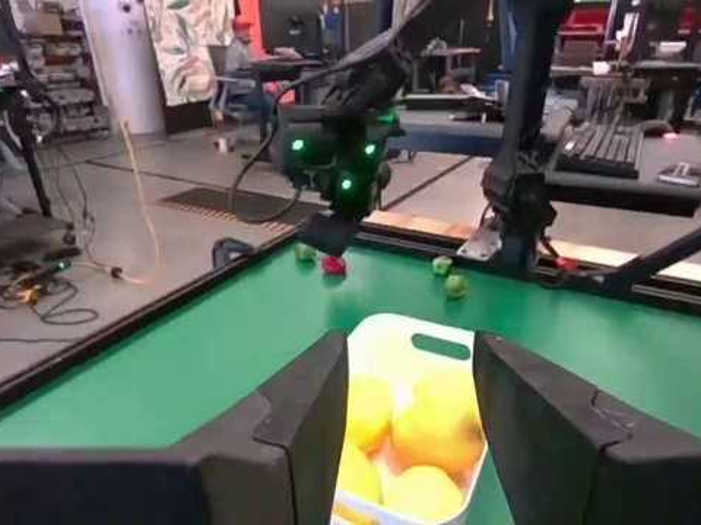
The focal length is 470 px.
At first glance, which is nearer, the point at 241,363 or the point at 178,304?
the point at 241,363

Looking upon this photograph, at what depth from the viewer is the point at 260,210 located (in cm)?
370.6

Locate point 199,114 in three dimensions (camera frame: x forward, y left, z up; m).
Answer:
(6.373, 2.001, 1.970)

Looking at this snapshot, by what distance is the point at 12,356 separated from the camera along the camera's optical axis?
209.4cm

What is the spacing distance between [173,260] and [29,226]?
1220 mm

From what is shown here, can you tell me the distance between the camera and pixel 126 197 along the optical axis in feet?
13.64

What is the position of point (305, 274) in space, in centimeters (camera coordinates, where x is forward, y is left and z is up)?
(72.2, 6.6, -1.9)

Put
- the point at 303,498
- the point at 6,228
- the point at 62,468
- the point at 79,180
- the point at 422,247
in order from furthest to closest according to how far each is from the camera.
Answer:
the point at 79,180 → the point at 6,228 → the point at 422,247 → the point at 303,498 → the point at 62,468

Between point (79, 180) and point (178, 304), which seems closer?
point (178, 304)

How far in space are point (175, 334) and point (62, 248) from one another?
9.992 ft

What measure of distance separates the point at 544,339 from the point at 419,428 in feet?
0.87

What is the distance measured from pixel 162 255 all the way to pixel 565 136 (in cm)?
257.9

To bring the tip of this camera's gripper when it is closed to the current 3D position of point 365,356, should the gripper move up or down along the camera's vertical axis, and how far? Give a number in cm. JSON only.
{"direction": "down", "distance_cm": 6.8}

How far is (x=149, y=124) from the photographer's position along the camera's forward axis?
20.126 feet

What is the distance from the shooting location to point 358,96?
0.51 m

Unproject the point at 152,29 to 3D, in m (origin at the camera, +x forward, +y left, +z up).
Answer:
(5.721, 2.352, 2.777)

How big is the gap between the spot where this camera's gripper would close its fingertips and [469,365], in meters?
0.33

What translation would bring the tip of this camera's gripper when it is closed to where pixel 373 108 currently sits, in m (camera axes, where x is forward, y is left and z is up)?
(0.415, -0.011, 0.191)

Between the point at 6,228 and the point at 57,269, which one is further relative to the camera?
the point at 6,228

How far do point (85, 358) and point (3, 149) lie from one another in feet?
12.44

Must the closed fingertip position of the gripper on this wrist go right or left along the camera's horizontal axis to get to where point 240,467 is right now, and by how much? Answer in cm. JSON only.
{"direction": "left", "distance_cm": 2.5}

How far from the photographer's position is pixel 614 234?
2.72 meters

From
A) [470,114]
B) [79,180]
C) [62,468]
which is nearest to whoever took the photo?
[62,468]

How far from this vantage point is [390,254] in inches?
30.78

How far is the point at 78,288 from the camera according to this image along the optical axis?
2.67 metres

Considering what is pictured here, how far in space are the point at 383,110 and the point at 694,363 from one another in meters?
0.44

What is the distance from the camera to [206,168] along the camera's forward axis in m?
4.98
